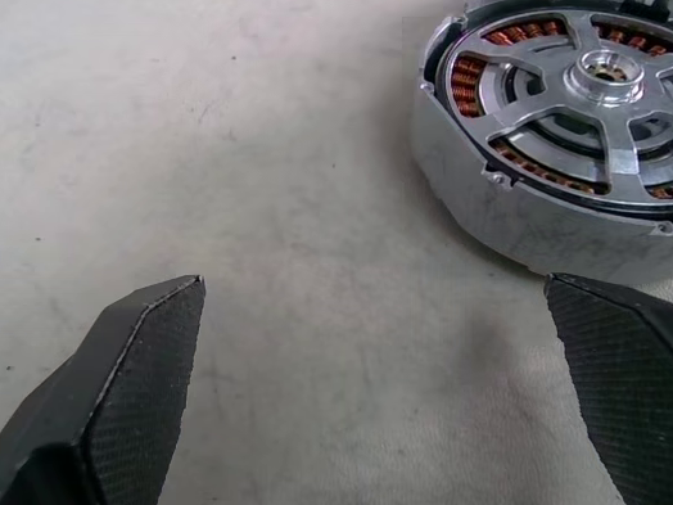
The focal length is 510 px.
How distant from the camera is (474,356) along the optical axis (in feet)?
0.346

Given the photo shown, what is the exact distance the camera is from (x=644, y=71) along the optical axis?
118 mm

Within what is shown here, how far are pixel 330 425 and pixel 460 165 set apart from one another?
6.1 cm

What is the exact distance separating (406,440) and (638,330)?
0.045 meters

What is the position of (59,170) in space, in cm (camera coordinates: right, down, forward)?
(-7.6, -2.3, 13.6)

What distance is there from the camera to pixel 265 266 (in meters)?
0.116

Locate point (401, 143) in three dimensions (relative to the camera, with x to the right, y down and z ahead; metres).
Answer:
(0.018, -0.030, 0.141)

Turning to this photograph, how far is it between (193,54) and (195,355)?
0.354 feet

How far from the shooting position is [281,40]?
169mm

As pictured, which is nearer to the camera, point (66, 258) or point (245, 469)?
point (245, 469)

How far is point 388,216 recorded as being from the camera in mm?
126

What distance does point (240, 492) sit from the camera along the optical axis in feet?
0.297

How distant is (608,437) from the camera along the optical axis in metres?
0.082

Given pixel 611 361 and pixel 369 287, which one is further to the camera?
pixel 369 287

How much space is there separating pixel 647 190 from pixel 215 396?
9.7 centimetres

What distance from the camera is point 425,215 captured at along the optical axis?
0.416 feet
